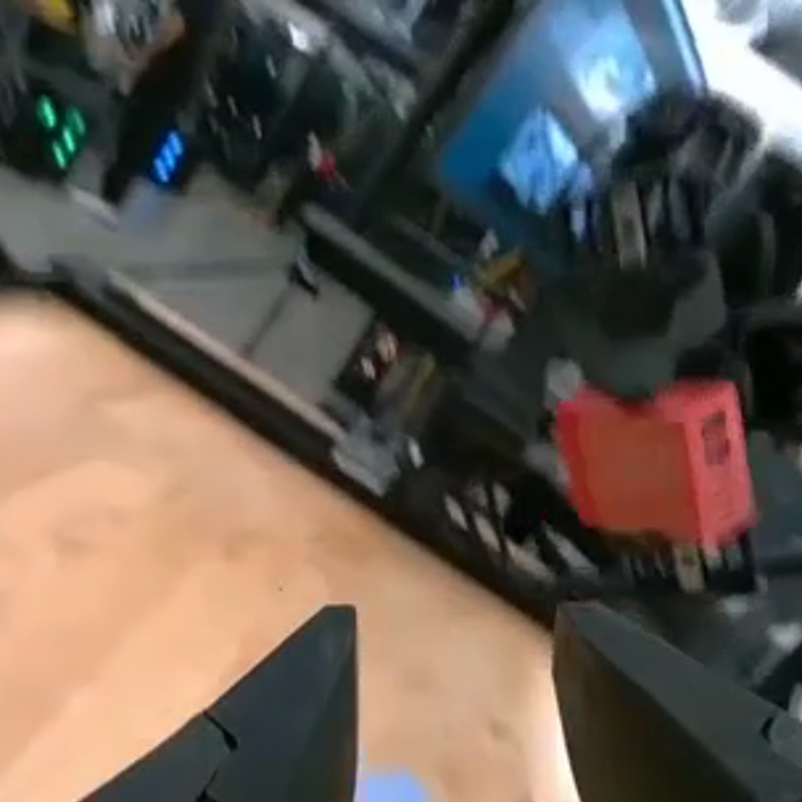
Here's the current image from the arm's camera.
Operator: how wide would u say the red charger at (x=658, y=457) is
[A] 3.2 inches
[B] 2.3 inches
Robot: [B] 2.3 inches
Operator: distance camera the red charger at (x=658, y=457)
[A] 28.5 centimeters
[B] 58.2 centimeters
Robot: [A] 28.5 centimeters
